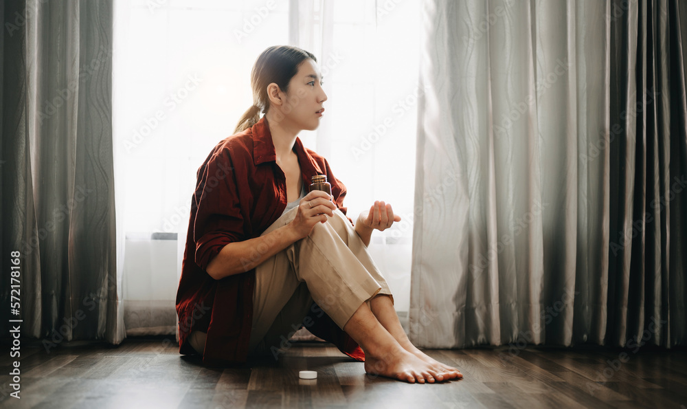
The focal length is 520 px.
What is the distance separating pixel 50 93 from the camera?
200 centimetres

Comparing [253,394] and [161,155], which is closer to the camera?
[253,394]

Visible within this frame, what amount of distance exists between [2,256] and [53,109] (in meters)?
0.59

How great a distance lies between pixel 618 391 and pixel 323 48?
5.10ft

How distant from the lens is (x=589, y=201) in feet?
7.18

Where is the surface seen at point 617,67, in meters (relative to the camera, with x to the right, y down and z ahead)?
(1.16, -0.58, 2.19)

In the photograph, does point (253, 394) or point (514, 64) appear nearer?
point (253, 394)

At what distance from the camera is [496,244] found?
81.4 inches

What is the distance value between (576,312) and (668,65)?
1.11 metres

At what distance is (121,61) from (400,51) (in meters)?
1.11

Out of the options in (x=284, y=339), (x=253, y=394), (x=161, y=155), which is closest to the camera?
(x=253, y=394)

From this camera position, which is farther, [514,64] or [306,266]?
[514,64]

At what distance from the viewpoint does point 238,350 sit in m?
1.50

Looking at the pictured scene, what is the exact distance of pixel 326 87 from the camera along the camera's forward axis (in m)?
2.09

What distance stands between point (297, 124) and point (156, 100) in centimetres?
70

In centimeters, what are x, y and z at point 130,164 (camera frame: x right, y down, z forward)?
(-85, -16, 207)

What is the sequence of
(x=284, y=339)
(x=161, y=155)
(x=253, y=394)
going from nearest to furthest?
1. (x=253, y=394)
2. (x=284, y=339)
3. (x=161, y=155)

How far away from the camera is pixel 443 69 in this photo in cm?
209

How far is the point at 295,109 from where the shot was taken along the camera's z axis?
67.2 inches

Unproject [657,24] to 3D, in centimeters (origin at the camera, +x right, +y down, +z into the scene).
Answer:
(132, -75, 216)

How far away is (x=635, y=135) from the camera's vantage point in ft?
6.95

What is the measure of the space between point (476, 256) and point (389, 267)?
353 mm

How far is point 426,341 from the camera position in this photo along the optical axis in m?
2.02
